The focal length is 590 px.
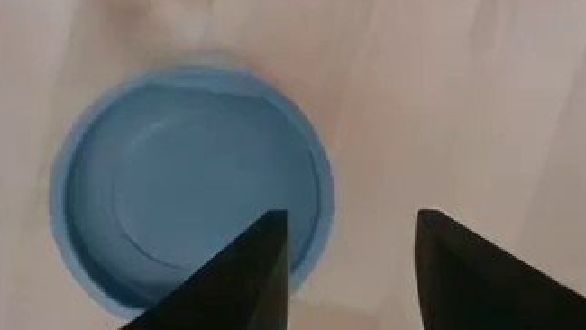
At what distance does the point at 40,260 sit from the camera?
0.731ft

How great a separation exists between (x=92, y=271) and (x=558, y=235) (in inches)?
7.64

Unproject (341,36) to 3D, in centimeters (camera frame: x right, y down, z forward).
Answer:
(1.9, -4.9, 22.1)

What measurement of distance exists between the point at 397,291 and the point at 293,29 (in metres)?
0.117

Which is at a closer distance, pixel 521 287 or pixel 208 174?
pixel 521 287

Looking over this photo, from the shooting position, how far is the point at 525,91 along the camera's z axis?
0.238 metres

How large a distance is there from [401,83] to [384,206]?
0.164 ft

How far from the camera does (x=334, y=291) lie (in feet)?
0.801

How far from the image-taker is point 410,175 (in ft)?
0.781

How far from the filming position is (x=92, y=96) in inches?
8.36

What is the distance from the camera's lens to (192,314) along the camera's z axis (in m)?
0.067

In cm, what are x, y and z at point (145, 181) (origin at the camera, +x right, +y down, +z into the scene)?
(-5.6, 0.6, 22.3)

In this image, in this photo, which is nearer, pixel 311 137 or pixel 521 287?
pixel 521 287

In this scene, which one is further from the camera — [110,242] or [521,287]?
[110,242]

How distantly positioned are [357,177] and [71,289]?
11.9 cm

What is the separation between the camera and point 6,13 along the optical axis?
20.2 cm

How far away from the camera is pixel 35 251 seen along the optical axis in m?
0.222

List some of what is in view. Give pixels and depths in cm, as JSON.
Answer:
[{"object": "short can", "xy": [193, 190], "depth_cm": 22.6}]
